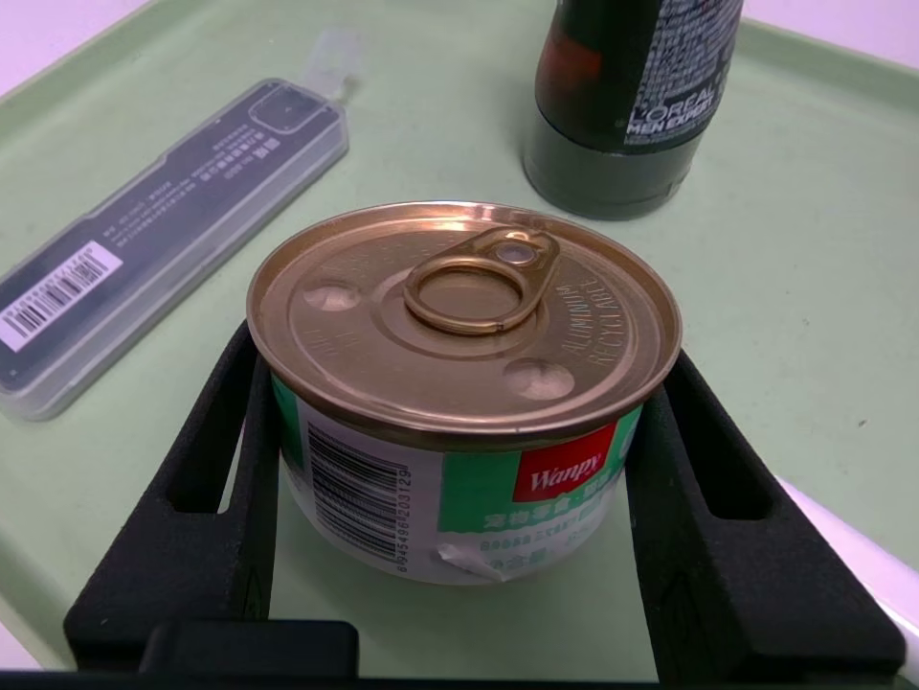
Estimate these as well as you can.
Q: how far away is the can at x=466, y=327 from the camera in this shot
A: 3.8 inches
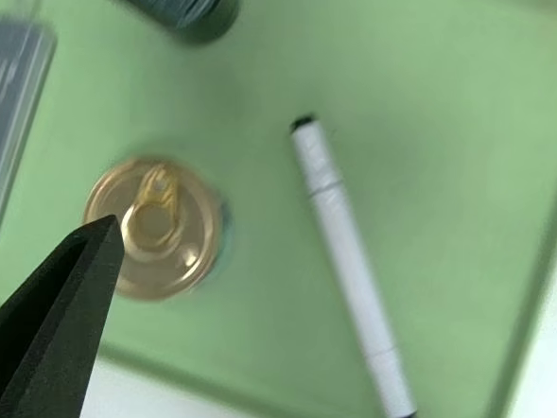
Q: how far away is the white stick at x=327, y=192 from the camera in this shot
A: 11.3 inches
